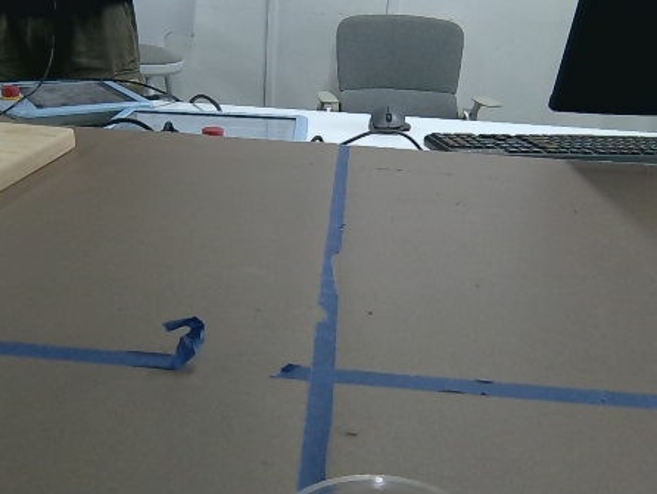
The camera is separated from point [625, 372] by 30.6 centimetres.
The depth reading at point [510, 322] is 34.2 centimetres.
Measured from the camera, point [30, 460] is 22.5 centimetres away.
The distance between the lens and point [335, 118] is 126.2 centimetres.
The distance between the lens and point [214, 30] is 244.5 centimetres.
